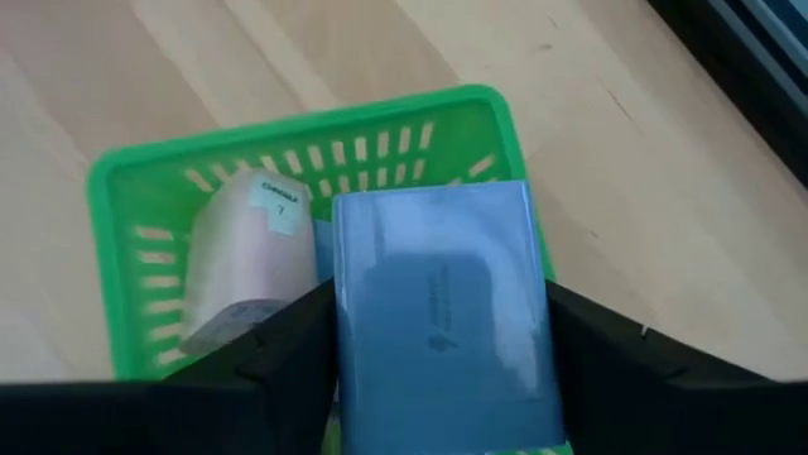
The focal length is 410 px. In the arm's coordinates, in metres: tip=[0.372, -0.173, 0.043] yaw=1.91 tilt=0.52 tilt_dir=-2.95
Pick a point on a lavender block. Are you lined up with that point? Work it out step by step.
Lavender block: pixel (442, 315)
Where the gripper would land: (442, 294)
Offset right in the image ≈ -0.004 m
Offset up in the image ≈ -0.004 m
Image right, in the arm's axes = (cos(yaw), sin(yaw)) = (cos(1.91), sin(1.91)) = (-0.333, 0.943)
Image up, in the arm's axes = (-sin(yaw), cos(yaw)) = (-0.943, -0.333)
Move = offset right × image right + offset up × image up = -0.004 × (-0.333, 0.943) + (-0.004) × (-0.943, -0.333) = (0.005, -0.002) m
New position = tip + move = (0.372, -0.173) + (0.005, -0.002) = (0.377, -0.175) m
Distance to move = √(0.005² + (-0.002)²) = 0.005 m
Lined up (within 0.02 m)? 0.005 < 0.02, so yes
